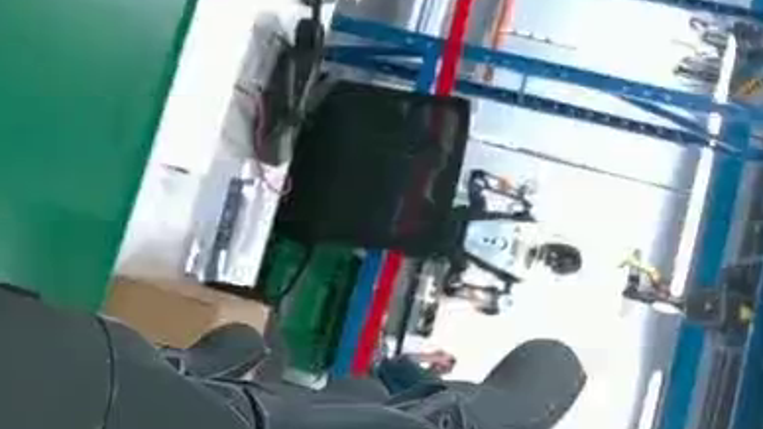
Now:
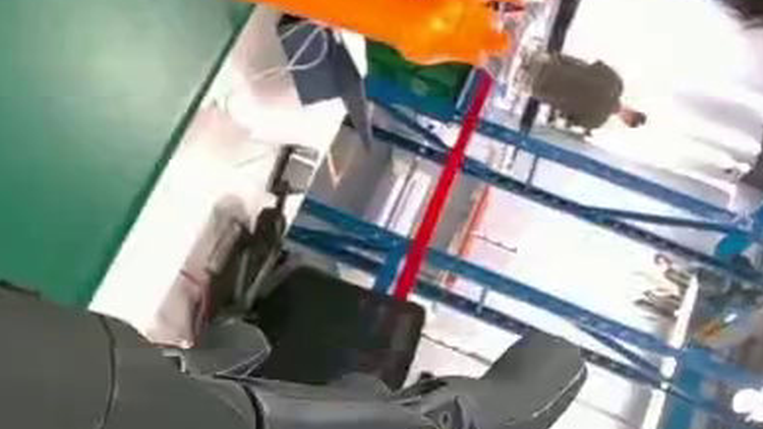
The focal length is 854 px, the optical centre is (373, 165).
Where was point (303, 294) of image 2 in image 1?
[346, 108]
